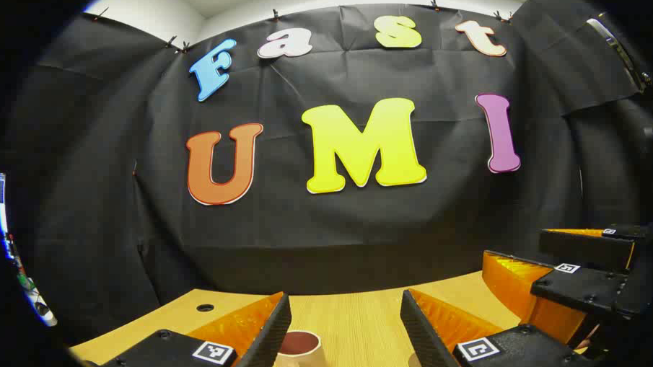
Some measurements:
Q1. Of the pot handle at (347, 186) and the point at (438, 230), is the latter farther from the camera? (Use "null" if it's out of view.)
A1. null

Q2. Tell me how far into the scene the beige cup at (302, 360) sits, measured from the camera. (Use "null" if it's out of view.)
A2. The beige cup at (302, 360) sits about 8.3 inches away.

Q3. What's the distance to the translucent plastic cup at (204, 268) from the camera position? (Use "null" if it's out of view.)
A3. null

